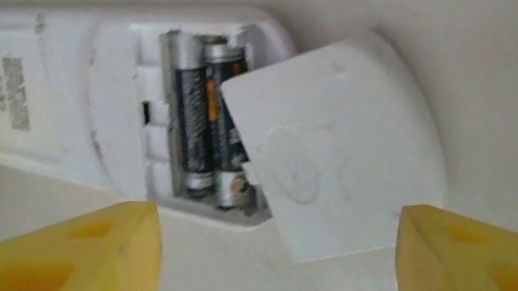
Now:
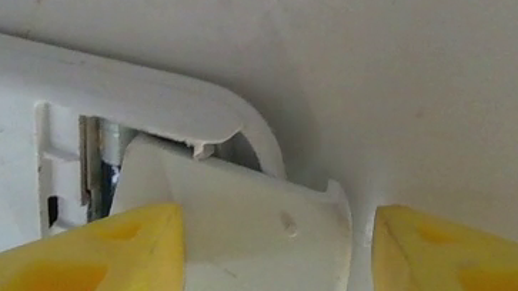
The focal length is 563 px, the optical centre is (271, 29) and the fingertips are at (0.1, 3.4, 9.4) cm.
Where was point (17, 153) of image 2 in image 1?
[122, 70]
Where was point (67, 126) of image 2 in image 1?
[152, 44]
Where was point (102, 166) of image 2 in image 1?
[175, 73]
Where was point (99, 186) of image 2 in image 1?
[175, 89]
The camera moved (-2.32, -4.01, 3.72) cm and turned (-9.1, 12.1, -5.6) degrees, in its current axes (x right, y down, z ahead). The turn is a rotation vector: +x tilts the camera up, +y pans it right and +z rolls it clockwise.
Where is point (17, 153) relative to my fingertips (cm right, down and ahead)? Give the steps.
Same point in image 1: (122, 70)
Lens distortion: small
With the camera's turn undone = (122, 70) rotated by (9.1, -12.1, 5.6) degrees = (-15, -42)
Parallax in y = -42 - 153 = -195 px
Pixels from centre = -42 - 29 = -71 px
Depth = (focal length × move down - pixels from centre × move ahead) / parallax = (563 × (-4.01) - (-71) × 3.72) / (-195) = (-2257.63 - (-264.12)) / (-195) = -1993.51 / (-195) = 10.2 cm
Right of the camera = (x - centre x) × depth / focal length = (17 - 271) × 10.2 / 563 = -4.6 cm
Down from the camera = (y - centre y) × depth / focal length = (153 - 29) × 10.2 / 563 = 2.2 cm
From the fingertips = (right, down, depth) - fingertips = (-4.6, 2.2, 10.2) - (0.1, 3.4, 9.4) = (-4.7, -1.2, 0.8) cm
Would closing now pinch that exact spot? maybe
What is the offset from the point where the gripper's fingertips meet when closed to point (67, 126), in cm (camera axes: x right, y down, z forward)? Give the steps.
Same point in image 1: (152, 44)
Lens distortion: small
With the camera's turn undone = (152, 44) rotated by (9.1, -12.1, 5.6) degrees = (21, -67)
Parallax in y = -67 - 126 = -193 px
Pixels from centre = -67 - 29 = -96 px
Depth = (focal length × move down - pixels from centre × move ahead) / parallax = (563 × (-4.01) - (-96) × 3.72) / (-193) = (-2257.63 - (-357.12)) / (-193) = -1900.51 / (-193) = 9.8 cm
Right of the camera = (x - centre x) × depth / focal length = (67 - 271) × 9.8 / 563 = -3.6 cm
Down from the camera = (y - centre y) × depth / focal length = (126 - 29) × 9.8 / 563 = 1.7 cm
From the fingertips = (right, down, depth) - fingertips = (-3.6, 1.7, 9.8) - (0.1, 3.4, 9.4) = (-3.7, -1.7, 0.4) cm
Would closing now pinch that exact spot? maybe
